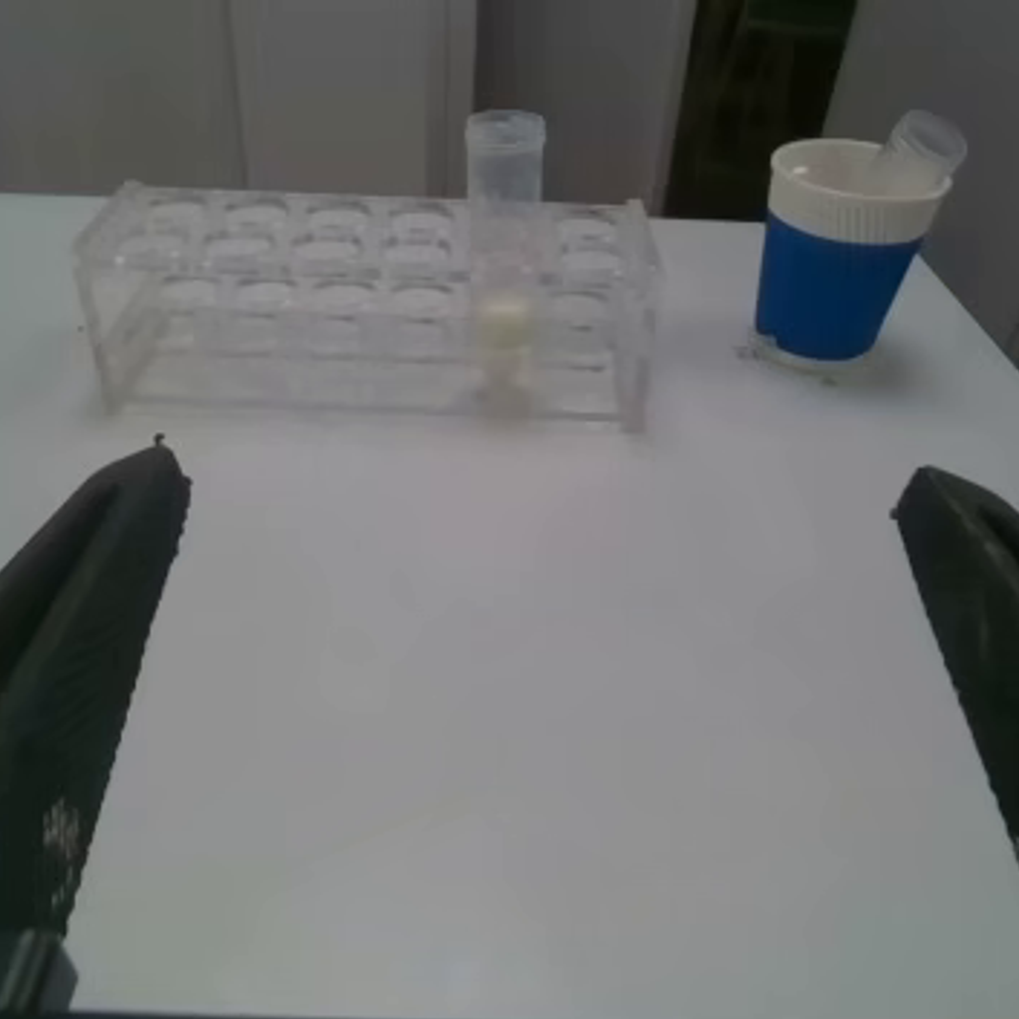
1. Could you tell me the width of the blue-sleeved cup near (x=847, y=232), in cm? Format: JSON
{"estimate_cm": 6.5}
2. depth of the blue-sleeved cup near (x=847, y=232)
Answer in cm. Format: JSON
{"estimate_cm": 40.5}
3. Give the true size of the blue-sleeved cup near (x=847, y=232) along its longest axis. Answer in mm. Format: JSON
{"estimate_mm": 106}
